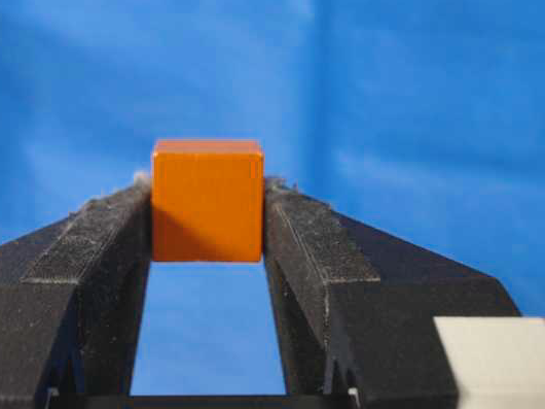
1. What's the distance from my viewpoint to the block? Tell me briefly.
The depth is 15.0 cm.
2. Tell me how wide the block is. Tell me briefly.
Close to 2.5 cm.
